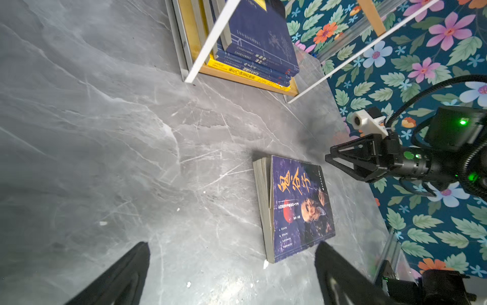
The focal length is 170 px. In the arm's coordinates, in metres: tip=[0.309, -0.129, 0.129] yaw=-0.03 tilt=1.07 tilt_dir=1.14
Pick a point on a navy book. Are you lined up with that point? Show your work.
Navy book: pixel (261, 39)
Spot straight below the gripper: (166, 251)
Error right in the picture: about 0.067 m
Error up in the picture: about 0.268 m
Picture right, in the arm's axes = (cos(yaw), sin(yaw)) = (cos(-0.03), sin(-0.03)) = (1.000, -0.030)
Picture up, in the arm's axes = (-sin(yaw), cos(yaw)) = (0.030, 1.000)
Move = error right * picture right + error up * picture up = 0.067 * (1.000, -0.030) + 0.268 * (0.030, 1.000) = (0.075, 0.266) m
Goal = tip + move = (0.309, -0.129) + (0.075, 0.266) = (0.384, 0.137) m
Length of the move = sqrt(0.075^2 + 0.266^2) = 0.276 m
Lined up (within 0.02 m)? 0.276 >= 0.02, so no
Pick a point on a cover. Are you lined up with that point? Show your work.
Cover: pixel (303, 216)
Spot straight below the gripper: (166, 251)
Error right in the picture: about 0.240 m
Error up in the picture: about 0.049 m
Picture right, in the arm's axes = (cos(yaw), sin(yaw)) = (cos(-0.03), sin(-0.03)) = (1.000, -0.030)
Picture up, in the arm's axes = (-sin(yaw), cos(yaw)) = (0.030, 1.000)
Move = error right * picture right + error up * picture up = 0.240 * (1.000, -0.030) + 0.049 * (0.030, 1.000) = (0.241, 0.042) m
Goal = tip + move = (0.309, -0.129) + (0.241, 0.042) = (0.550, -0.087) m
Length of the move = sqrt(0.241^2 + 0.042^2) = 0.245 m
Lined up (within 0.02 m)? 0.245 >= 0.02, so no
